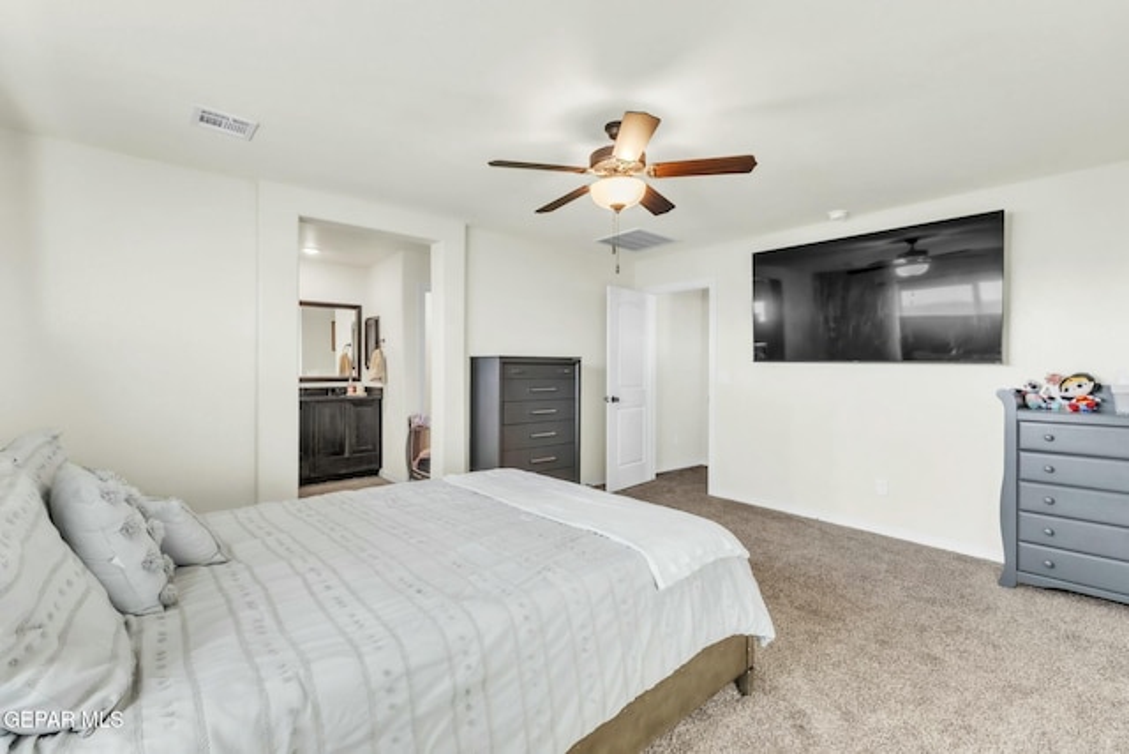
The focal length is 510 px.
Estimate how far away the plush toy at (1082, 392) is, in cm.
289.5
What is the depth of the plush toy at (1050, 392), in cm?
294.5
